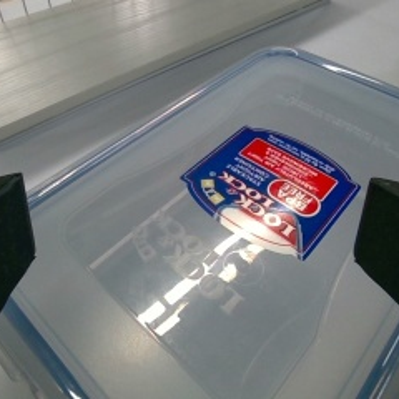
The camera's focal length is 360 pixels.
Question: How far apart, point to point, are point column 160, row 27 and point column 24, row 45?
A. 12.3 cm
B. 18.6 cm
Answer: A

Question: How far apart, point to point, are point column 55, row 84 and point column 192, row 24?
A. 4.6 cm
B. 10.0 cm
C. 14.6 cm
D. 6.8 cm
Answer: C

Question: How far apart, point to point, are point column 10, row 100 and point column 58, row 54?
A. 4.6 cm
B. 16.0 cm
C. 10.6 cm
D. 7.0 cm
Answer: D

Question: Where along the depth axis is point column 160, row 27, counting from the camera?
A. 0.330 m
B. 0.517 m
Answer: A

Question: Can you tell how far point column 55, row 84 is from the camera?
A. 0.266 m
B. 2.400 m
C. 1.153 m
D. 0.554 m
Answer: A

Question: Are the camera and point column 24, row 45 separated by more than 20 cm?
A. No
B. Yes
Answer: B

